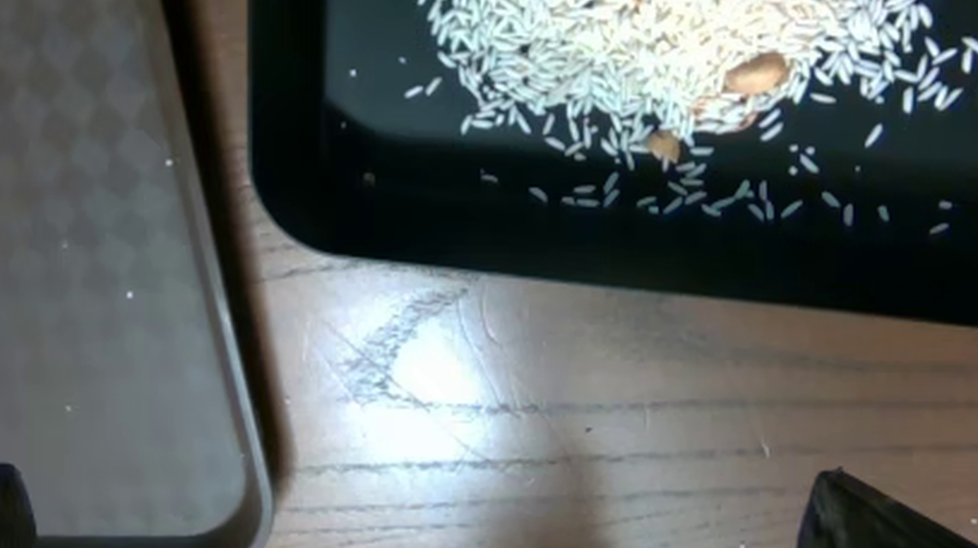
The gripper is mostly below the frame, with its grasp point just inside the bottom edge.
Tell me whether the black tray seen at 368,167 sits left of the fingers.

Yes

